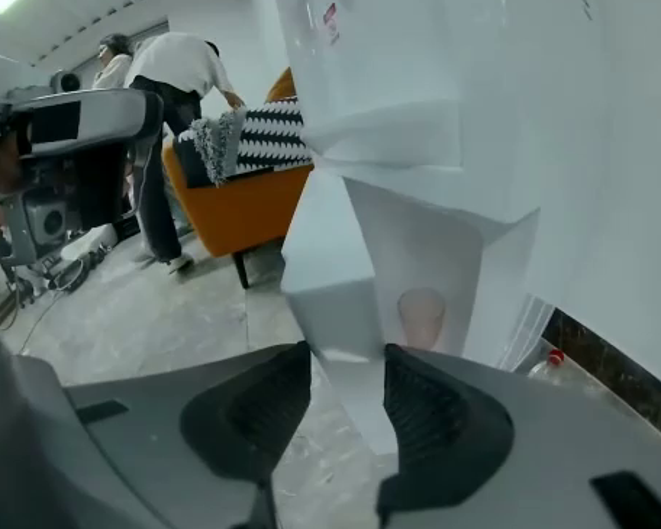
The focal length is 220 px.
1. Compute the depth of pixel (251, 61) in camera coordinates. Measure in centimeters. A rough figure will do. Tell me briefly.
Roughly 190 centimetres.
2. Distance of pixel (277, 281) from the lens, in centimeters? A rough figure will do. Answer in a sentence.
Pixel (277, 281) sits about 79 centimetres away.
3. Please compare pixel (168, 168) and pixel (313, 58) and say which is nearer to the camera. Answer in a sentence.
The closer one is pixel (313, 58).
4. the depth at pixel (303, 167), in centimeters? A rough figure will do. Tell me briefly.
About 62 centimetres.
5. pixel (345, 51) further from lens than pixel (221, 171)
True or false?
False.
